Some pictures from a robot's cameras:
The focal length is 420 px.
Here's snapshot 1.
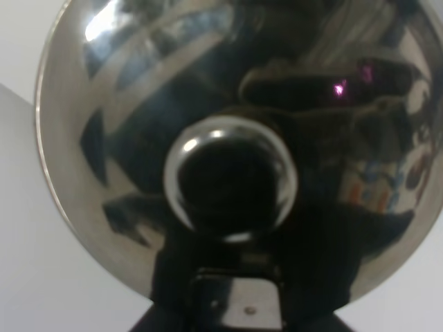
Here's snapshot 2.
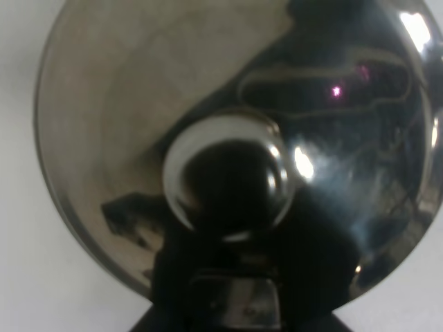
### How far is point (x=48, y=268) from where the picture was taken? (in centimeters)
22.8 centimetres

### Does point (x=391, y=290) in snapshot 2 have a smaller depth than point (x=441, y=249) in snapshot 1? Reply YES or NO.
YES

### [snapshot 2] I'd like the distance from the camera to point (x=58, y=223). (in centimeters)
22.4 centimetres

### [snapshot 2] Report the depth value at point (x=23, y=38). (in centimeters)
21.1 centimetres

